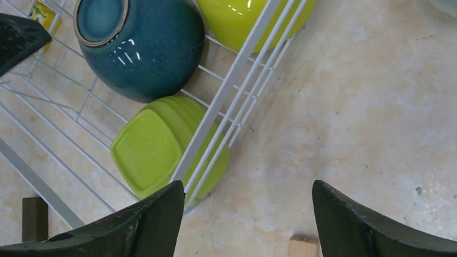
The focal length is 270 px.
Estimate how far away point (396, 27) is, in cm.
23.0
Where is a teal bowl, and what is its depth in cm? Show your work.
Location: (140, 36)
Edge pixels: (82, 51), (201, 51)
Size in the image = 201 - 82 = 119 px
Actual size ≈ 10.1 cm
Depth = focal length * actual size / size in the image = 270 * 10.1 / 119 = 22.9 cm
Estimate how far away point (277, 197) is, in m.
0.256
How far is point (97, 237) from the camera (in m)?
0.071
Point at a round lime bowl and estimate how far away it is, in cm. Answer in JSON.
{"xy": [230, 15], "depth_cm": 20.1}
